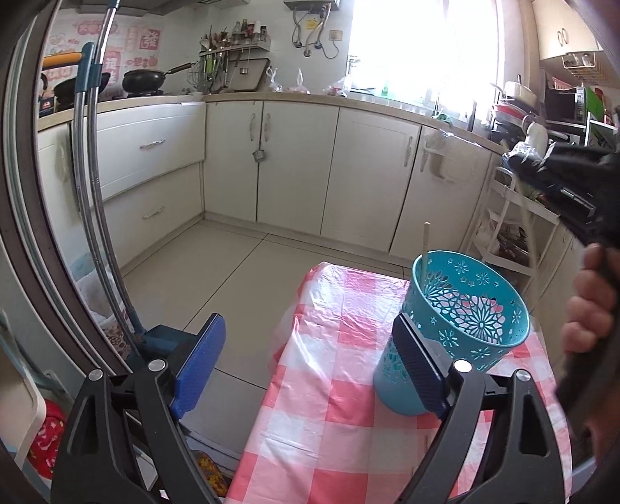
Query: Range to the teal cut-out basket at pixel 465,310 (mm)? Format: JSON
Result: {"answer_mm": 227}
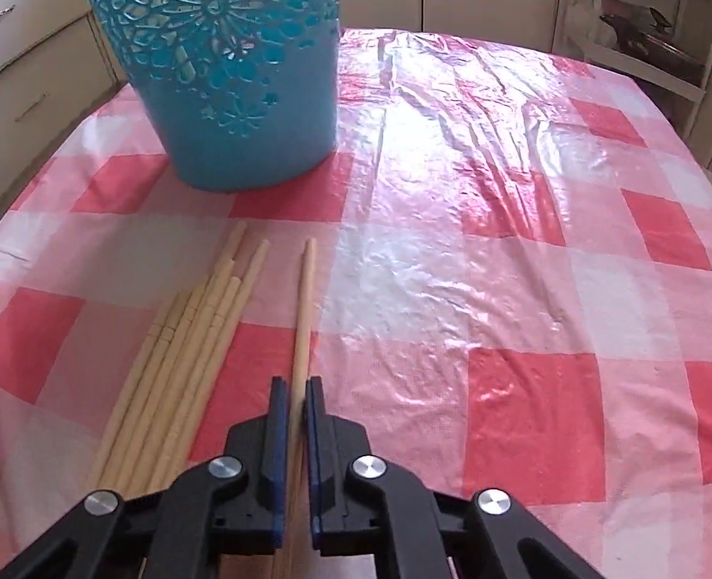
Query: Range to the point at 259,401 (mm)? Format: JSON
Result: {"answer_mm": 127}
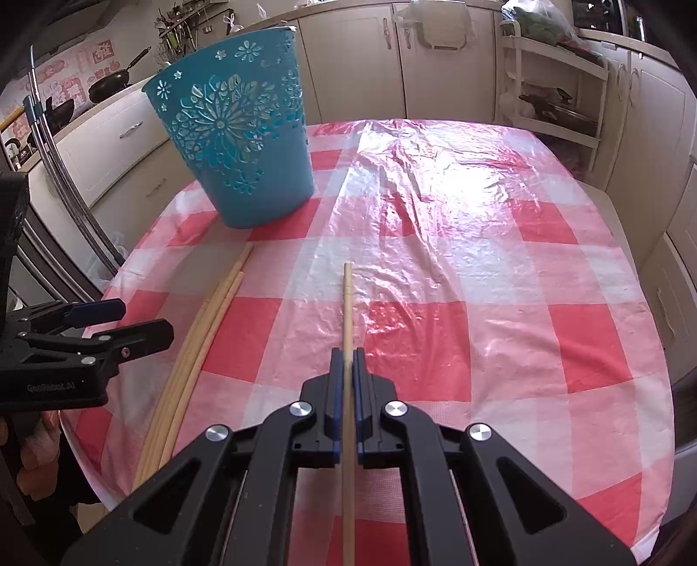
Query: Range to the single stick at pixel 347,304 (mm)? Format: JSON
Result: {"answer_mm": 152}
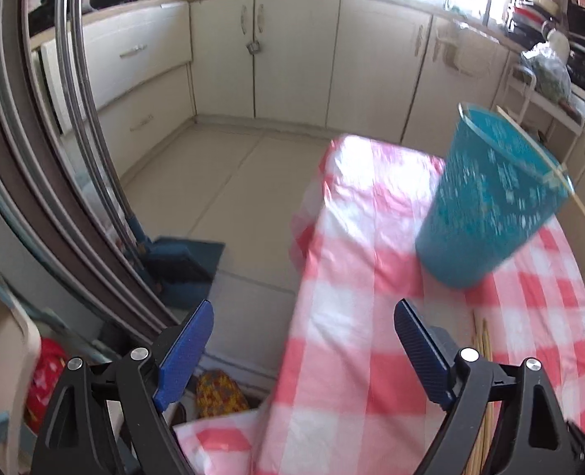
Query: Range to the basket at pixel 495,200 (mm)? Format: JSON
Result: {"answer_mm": 142}
